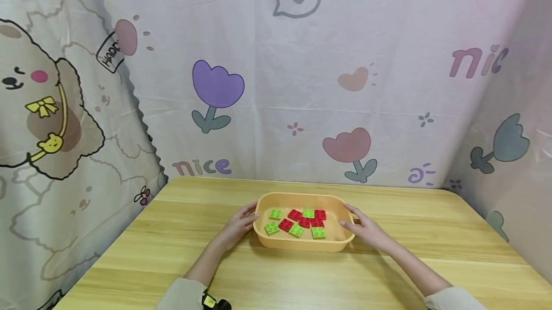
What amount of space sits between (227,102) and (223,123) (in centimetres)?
7.6

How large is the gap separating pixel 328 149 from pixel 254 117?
262mm

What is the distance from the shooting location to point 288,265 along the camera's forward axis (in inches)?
18.09

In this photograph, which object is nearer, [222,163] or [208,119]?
[208,119]

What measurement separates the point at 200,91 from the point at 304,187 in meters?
0.452

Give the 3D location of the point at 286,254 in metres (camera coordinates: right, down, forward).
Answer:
(0.011, 0.267, 0.475)

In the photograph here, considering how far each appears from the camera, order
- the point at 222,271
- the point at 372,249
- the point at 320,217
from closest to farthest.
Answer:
the point at 222,271, the point at 372,249, the point at 320,217

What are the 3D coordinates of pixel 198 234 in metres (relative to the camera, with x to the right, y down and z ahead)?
(-0.214, 0.232, 0.517)

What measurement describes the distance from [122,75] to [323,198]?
0.654 metres

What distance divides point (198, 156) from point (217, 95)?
0.245 metres

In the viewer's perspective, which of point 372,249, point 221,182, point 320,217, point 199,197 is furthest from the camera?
point 221,182

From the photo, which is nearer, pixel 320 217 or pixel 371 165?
pixel 320 217

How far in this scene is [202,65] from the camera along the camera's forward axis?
522mm

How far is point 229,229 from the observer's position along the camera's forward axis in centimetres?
43.5

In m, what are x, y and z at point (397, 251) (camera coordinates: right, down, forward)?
(0.229, 0.213, 0.394)

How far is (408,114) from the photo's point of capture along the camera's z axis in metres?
0.581

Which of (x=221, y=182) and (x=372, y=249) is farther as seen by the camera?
(x=221, y=182)

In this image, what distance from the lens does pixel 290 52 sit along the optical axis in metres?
0.504

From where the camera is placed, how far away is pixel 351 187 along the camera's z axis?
693mm

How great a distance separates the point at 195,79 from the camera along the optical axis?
541mm

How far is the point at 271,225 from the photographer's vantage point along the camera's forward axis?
0.531 metres

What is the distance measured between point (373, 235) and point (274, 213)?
259mm

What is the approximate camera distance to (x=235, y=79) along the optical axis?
1.759 ft
